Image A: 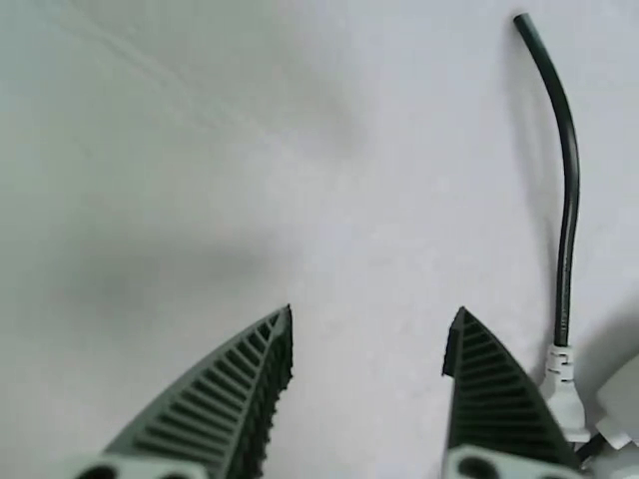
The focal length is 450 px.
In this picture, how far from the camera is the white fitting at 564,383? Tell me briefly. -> Depth: 17.9 centimeters.
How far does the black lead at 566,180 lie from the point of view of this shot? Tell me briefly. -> Estimated at 16.3 centimeters.
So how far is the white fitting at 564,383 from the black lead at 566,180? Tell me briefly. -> Just about 8.1 centimeters.
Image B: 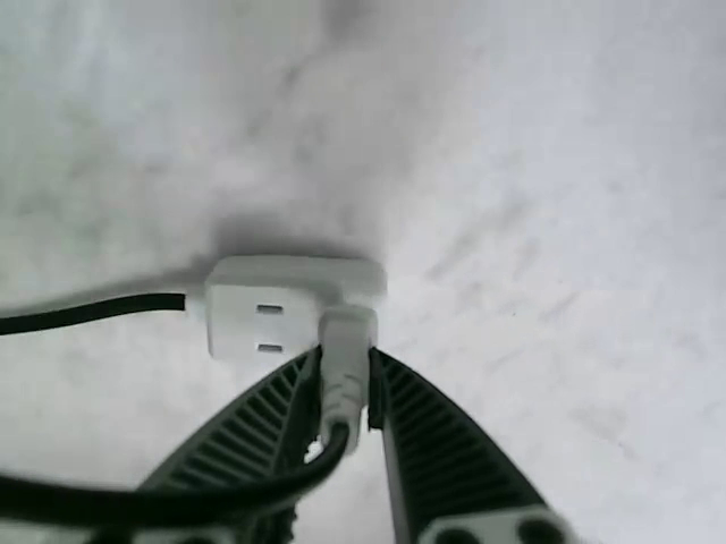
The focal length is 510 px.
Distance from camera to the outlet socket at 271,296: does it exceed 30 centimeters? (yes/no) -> No.
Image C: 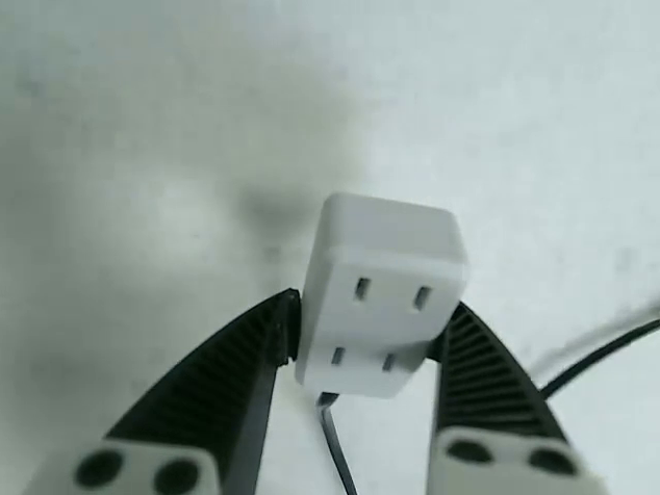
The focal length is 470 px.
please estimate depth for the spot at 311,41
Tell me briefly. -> Maybe 13.1 centimeters.
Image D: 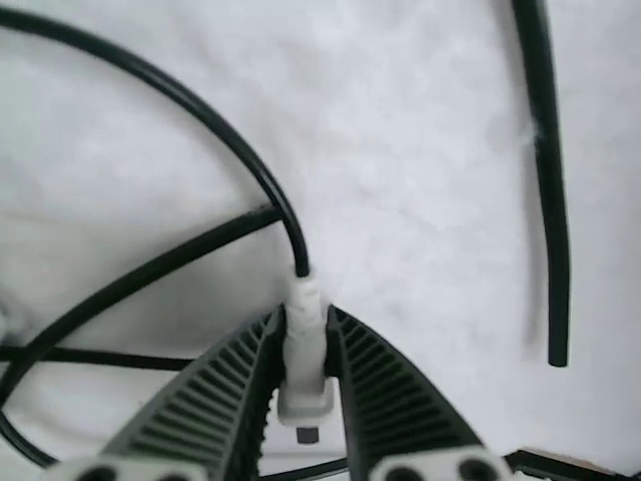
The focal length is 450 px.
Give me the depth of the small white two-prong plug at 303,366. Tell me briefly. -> Approximately 11.8 centimeters.
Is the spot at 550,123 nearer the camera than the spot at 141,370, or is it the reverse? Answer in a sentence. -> The spot at 550,123 is closer.
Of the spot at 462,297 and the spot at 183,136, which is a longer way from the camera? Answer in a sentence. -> My answer is the spot at 462,297.
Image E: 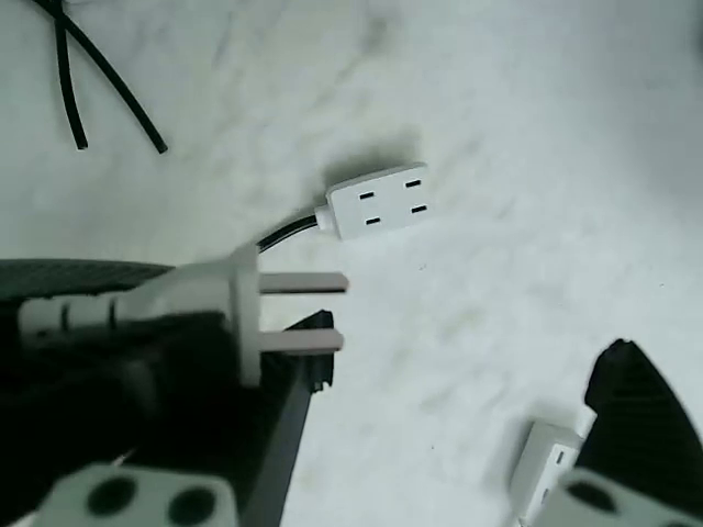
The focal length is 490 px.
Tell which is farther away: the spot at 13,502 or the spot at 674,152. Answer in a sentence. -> The farther one is the spot at 674,152.
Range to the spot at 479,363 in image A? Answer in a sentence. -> It's roughly 10.2 centimeters from the lens.
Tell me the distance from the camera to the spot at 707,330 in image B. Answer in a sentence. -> Its depth is about 17.3 centimeters.
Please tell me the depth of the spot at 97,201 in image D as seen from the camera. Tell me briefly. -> Approximately 10.5 centimeters.
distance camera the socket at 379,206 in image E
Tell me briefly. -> Roughly 23.5 centimeters.
